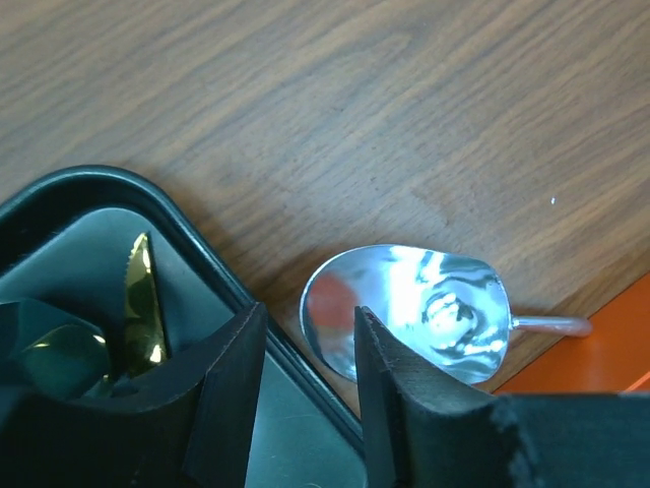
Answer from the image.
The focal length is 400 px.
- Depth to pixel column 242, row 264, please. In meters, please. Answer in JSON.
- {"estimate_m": 0.196}
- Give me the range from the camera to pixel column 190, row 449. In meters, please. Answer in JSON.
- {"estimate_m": 0.063}
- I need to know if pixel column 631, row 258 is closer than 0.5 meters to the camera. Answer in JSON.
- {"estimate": true}
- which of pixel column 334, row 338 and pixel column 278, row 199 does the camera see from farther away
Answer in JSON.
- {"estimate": "pixel column 278, row 199"}
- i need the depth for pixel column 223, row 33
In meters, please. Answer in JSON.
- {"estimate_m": 0.184}
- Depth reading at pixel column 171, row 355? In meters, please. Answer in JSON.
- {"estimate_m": 0.193}
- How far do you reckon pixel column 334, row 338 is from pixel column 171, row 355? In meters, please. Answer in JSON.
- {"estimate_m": 0.086}
